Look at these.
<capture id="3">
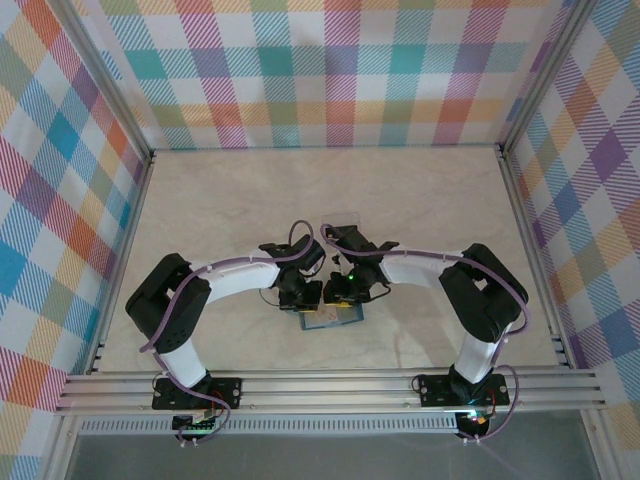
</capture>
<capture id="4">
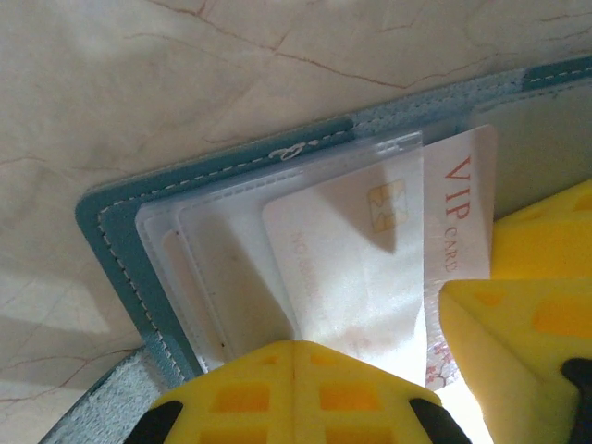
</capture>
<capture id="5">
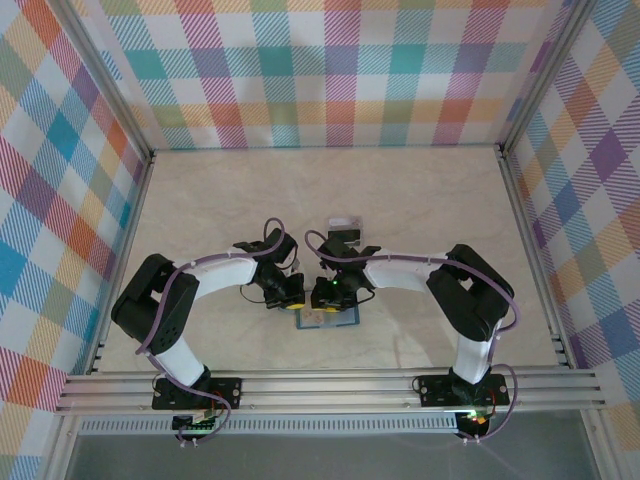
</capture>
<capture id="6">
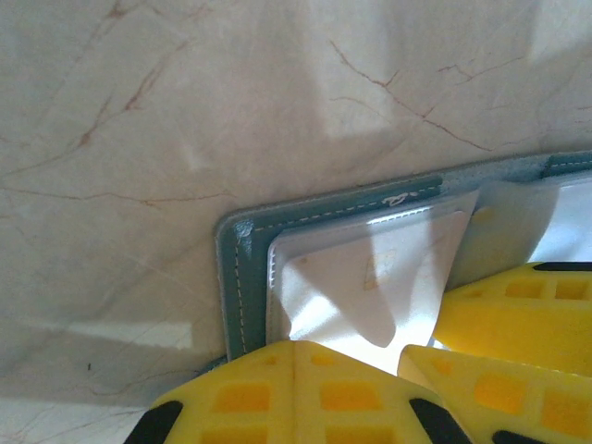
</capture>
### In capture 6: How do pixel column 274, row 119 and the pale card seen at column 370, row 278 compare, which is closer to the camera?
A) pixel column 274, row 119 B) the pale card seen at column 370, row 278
A

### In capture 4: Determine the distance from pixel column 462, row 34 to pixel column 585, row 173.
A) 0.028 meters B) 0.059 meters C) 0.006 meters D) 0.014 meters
B

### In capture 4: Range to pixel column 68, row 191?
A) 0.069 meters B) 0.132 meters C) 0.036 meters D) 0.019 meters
A

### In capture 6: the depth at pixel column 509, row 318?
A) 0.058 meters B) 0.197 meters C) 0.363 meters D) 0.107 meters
D

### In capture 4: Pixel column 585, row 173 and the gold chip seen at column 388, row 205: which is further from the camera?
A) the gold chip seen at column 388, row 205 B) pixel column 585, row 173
B

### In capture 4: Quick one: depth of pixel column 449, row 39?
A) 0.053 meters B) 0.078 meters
B

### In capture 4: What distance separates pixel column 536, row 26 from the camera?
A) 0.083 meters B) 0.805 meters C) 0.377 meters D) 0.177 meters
A

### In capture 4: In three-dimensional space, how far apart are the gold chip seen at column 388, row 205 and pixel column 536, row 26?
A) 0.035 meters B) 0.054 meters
B

